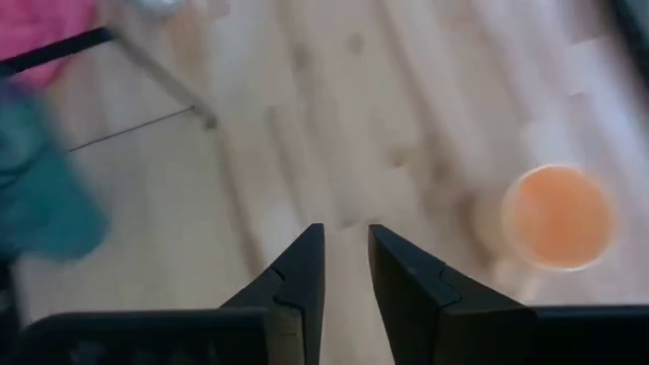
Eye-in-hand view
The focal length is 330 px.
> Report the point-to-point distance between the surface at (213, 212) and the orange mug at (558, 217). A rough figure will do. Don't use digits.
thirty-five centimetres
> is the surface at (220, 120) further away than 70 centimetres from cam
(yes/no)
no
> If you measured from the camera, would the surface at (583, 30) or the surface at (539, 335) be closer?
the surface at (539, 335)
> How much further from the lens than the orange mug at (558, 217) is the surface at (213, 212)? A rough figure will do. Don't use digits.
five centimetres
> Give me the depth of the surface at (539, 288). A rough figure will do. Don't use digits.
thirty-four centimetres
